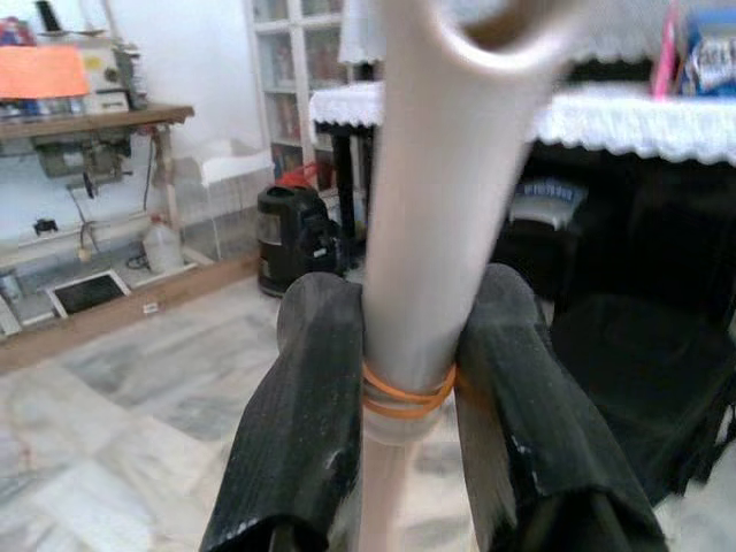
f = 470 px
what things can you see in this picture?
there's a pale pole held between two black gripper fingers, a sewing machine table, a black appliance on the floor, a glass-fronted cabinet and a table with a white lacy cloth.
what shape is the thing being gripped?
a long, hollow cylinder
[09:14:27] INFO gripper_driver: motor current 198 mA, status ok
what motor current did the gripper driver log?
it logged a motor current of 198 mA.
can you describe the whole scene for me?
a gripper is holding a pale tube upright in a room with a shiny, marble-look floor. on the left there's a wooden sewing table with a motor under it, and a black appliance sits on the floor near a glass-fronted cabinet. on the right is a dark area under a table covered with a white lacy cloth.
depth of the point at 421,246
(in inches)
2.8
